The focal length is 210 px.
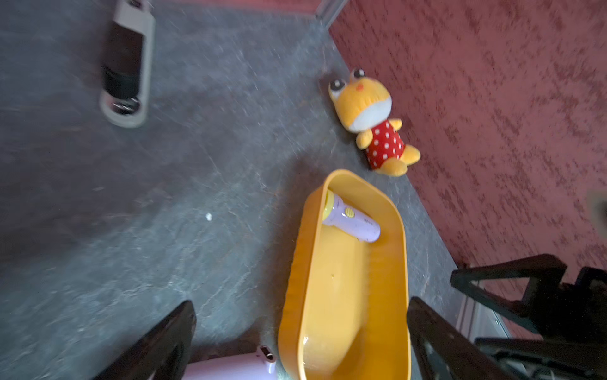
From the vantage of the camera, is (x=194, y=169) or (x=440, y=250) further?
(x=440, y=250)

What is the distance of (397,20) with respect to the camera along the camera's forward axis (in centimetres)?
47.7

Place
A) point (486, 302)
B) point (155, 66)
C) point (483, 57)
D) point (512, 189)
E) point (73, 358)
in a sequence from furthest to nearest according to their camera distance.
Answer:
point (512, 189) > point (483, 57) > point (155, 66) > point (486, 302) > point (73, 358)

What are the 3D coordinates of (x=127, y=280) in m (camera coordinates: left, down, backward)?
(0.152, 0.076, -0.187)

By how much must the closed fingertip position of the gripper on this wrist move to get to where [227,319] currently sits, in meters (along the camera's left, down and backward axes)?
(0.076, 0.076, -0.126)

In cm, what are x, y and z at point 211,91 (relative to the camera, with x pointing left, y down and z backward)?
(12.3, -12.4, -29.3)

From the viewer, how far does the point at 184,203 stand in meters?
0.231

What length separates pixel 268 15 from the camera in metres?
0.417

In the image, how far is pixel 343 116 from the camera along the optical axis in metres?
0.403

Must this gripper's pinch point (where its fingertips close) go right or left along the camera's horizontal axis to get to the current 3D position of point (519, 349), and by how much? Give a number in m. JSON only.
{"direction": "right", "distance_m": 0.133}

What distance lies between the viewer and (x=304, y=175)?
0.340m

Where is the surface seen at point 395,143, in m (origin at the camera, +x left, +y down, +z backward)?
(-0.181, -0.081, -0.411)

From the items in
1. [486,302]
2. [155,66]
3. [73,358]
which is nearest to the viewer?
[73,358]

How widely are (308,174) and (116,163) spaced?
0.235 m

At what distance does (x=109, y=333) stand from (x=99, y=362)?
18 mm

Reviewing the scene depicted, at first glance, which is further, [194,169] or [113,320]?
[194,169]

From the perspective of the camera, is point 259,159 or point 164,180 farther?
point 259,159

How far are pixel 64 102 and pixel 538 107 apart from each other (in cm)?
68.4

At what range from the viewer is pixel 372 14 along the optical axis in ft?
1.660

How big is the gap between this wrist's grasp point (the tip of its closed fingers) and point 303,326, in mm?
123

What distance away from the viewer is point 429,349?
82 millimetres

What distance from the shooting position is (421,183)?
57.8cm

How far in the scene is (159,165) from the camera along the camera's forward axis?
229mm

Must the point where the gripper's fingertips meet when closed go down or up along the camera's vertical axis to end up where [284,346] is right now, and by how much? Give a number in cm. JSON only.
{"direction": "down", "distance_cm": 9.7}

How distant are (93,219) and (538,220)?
28.81 inches

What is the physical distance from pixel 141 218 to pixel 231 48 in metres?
0.272

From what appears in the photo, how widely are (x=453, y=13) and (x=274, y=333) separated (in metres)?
0.599
